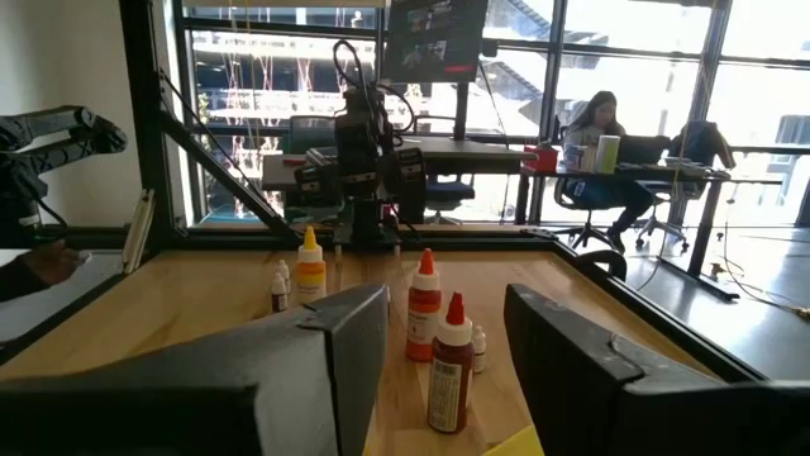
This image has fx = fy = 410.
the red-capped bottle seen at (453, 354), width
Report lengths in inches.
1.2 in
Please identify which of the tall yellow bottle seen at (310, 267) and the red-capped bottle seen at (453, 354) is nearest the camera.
the red-capped bottle
